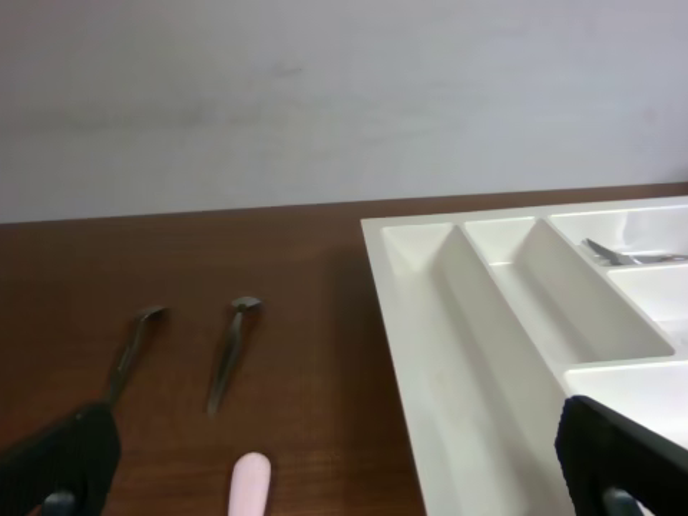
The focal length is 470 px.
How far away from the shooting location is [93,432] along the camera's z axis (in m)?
0.086

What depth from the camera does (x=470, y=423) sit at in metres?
0.316

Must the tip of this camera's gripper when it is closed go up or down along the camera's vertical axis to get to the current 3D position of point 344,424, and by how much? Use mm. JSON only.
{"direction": "down", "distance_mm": 79}

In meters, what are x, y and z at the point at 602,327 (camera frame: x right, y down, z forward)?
(0.199, 0.054, 0.357)

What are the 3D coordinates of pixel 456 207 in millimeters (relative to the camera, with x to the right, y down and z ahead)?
(145, -66, 603)

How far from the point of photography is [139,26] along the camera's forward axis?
1.694 feet

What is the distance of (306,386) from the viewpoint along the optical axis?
346mm

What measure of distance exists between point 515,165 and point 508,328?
344 millimetres

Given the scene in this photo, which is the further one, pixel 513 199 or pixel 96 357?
pixel 513 199

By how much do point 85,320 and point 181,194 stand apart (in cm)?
23.4

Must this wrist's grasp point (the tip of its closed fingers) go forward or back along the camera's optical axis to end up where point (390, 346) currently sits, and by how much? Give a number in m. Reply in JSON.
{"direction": "forward", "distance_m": 0.207}

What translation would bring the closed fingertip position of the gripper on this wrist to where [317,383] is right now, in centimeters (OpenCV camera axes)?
(-1.8, 6.0, 25.4)

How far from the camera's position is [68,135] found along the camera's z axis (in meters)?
0.568

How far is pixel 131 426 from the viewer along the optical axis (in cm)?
31.9

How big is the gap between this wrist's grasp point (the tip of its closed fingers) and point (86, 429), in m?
0.047

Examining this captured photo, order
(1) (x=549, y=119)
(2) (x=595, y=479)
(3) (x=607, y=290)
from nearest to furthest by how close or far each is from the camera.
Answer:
(2) (x=595, y=479), (3) (x=607, y=290), (1) (x=549, y=119)

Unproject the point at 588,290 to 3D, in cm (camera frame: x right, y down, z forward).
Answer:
(19.8, 2.6, 37.6)

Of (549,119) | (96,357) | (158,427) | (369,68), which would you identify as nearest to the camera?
(158,427)

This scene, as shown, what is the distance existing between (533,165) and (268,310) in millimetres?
408

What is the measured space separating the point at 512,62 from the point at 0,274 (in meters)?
0.632

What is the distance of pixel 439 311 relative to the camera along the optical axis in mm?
424

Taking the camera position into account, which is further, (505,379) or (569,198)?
(569,198)

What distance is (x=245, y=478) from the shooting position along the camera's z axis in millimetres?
265

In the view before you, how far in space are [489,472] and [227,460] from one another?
164 millimetres

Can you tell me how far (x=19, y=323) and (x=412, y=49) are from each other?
501mm

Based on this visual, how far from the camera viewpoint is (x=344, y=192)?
24.58 inches
